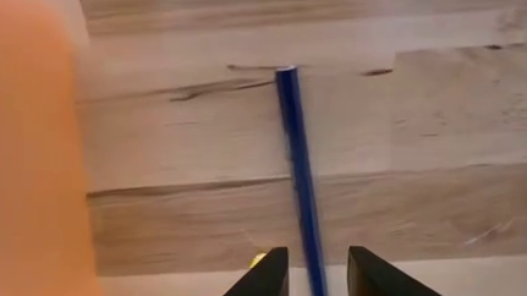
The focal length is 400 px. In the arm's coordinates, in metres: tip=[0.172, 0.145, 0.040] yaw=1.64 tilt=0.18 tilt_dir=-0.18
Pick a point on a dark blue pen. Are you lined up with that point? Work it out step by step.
Dark blue pen: pixel (302, 195)
Where the gripper would land: (319, 174)
Offset right in the image ≈ -0.007 m
Offset up in the image ≈ -0.009 m
Image right, in the arm's axes = (cos(yaw), sin(yaw)) = (cos(1.64), sin(1.64)) = (-0.069, 0.998)
Image up, in the arm's axes = (-sin(yaw), cos(yaw)) = (-0.998, -0.069)
Move = offset right * image right + offset up * image up = -0.007 * (-0.069, 0.998) + (-0.009) * (-0.998, -0.069) = (0.009, -0.006) m
Target = tip + move = (0.172, 0.145) + (0.009, -0.006) = (0.181, 0.139) m
Distance to move = sqrt(0.009^2 + (-0.006)^2) = 0.011 m
Lined up (within 0.02 m)? 0.011 < 0.02, so yes
